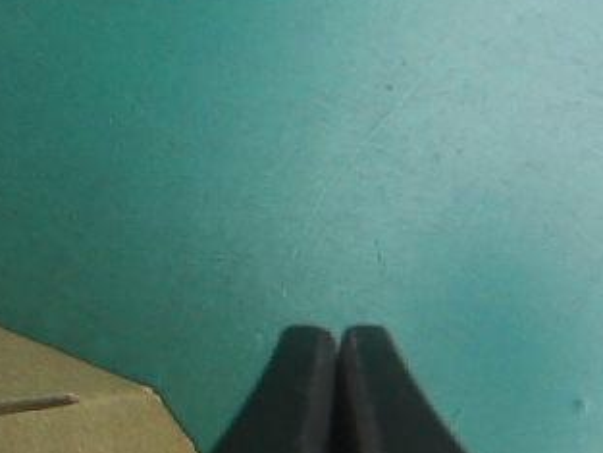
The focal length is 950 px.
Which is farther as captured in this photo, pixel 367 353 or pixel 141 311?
pixel 141 311

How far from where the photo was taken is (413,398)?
0.330 feet

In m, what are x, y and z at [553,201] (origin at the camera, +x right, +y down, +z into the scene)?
(0.080, -0.008, 0.299)

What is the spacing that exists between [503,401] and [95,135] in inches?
6.35

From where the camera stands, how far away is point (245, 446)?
0.09 metres

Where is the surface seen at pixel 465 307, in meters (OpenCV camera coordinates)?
(0.052, 0.025, 0.303)

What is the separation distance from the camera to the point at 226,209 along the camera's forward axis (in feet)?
1.05

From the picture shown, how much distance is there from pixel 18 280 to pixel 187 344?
2.51 inches

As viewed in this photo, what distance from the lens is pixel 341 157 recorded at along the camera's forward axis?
312mm

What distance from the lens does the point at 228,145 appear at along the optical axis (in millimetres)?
320

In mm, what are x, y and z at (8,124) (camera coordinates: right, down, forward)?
(-102, -36, 335)

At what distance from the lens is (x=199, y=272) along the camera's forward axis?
320 mm

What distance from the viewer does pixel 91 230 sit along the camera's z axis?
0.33 meters

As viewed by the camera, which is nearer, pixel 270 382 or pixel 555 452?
pixel 270 382

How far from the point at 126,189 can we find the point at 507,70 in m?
0.13

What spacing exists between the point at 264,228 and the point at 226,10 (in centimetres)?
7.6

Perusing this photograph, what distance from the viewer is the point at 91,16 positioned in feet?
1.09

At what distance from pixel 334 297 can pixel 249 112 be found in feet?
0.22

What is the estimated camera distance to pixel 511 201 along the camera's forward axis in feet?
0.99
